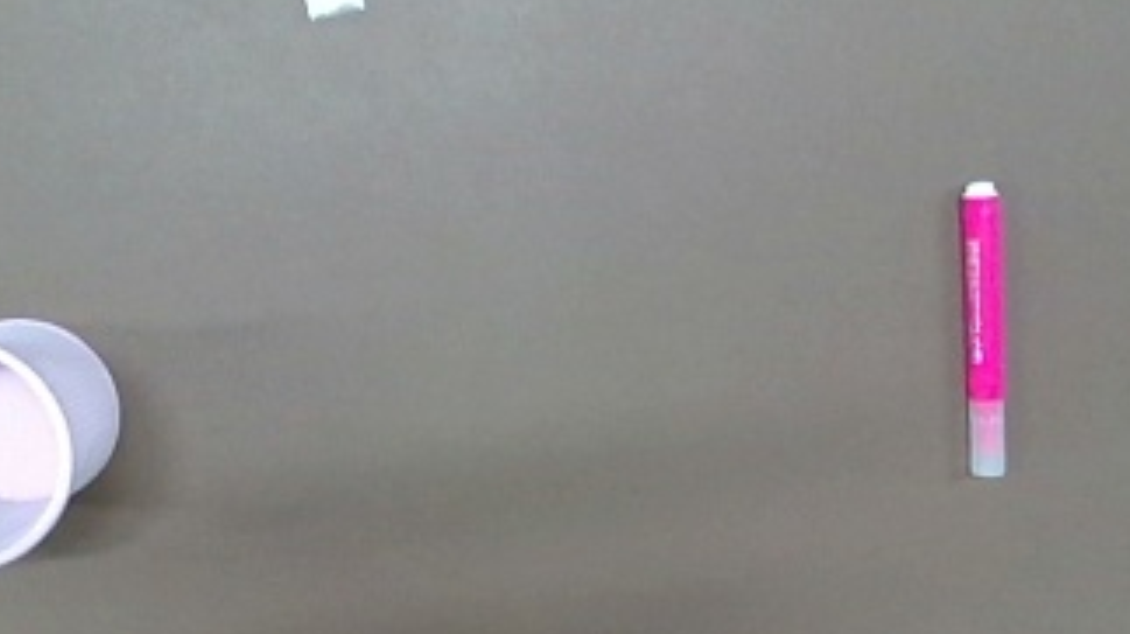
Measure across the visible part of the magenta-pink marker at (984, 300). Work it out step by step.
True size ≈ 13.3 cm
Edges: (980, 183), (991, 477)
Apparent size = sqrt((991 - 980)^2 + (477 - 183)^2) = 294 px
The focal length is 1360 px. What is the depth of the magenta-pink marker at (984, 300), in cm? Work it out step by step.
Distance = focal length * true size / apparent size = 1360 * 13.3 / 294 = 61.5 cm
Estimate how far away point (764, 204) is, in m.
0.592
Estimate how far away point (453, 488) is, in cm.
60.7
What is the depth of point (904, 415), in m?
0.612
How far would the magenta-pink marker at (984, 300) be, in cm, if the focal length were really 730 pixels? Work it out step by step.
Distance = focal length * true size / apparent size = 730 * 13.3 / 294 = 33.0 cm
